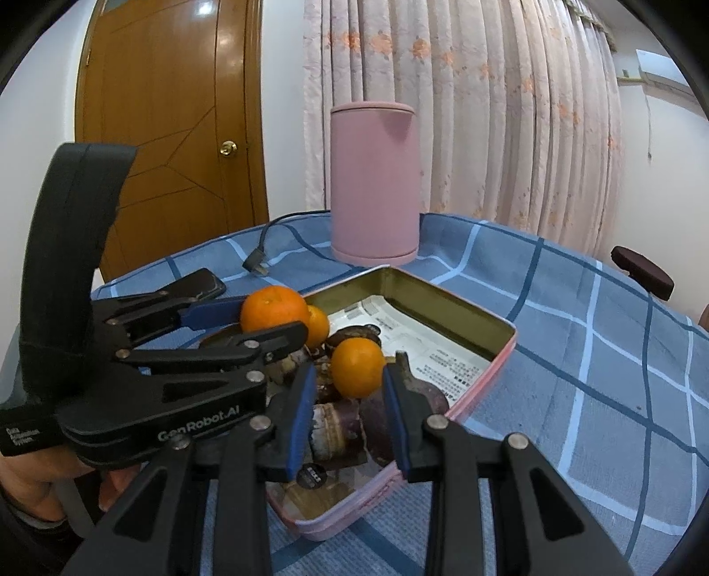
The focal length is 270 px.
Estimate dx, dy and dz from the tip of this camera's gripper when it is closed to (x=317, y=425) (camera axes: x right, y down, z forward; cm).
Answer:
(-1.6, 2.8, 0.4)

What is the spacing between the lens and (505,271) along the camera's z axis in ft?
1.093

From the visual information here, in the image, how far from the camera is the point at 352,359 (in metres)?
0.163

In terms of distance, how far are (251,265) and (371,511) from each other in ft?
1.031

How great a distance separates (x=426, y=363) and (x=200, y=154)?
1056 millimetres

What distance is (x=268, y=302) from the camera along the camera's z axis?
16.4 centimetres

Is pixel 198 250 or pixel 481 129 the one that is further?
pixel 481 129

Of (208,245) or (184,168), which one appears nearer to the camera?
(208,245)

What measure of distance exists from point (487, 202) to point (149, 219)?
1.511 meters

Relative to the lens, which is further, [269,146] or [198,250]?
[269,146]

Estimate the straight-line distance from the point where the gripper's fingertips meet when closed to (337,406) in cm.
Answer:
3.0

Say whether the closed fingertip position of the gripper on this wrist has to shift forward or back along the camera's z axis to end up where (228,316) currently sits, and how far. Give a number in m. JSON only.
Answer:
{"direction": "forward", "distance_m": 0.044}

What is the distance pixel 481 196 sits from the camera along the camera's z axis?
1069mm

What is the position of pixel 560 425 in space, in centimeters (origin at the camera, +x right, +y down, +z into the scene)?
(16.7, 9.5, 14.6)

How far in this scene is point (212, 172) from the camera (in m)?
0.864

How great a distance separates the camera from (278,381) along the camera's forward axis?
0.194 metres

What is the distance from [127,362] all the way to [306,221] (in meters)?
0.442

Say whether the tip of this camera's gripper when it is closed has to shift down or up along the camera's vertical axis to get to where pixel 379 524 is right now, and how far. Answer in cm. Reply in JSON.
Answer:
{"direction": "down", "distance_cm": 8.5}

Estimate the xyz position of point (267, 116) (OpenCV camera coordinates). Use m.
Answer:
(-0.298, -0.707, 0.816)

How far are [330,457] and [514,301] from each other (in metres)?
0.288

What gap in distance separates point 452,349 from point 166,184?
1.104 metres

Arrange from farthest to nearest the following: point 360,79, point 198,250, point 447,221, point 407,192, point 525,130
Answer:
point 525,130, point 360,79, point 447,221, point 198,250, point 407,192

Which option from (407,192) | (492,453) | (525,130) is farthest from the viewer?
(525,130)

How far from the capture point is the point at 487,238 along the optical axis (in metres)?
0.363

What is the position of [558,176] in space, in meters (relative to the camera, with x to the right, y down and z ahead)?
(1.255, -0.753, 1.101)

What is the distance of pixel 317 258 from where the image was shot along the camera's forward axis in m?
0.401

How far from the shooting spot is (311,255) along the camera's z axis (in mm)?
409
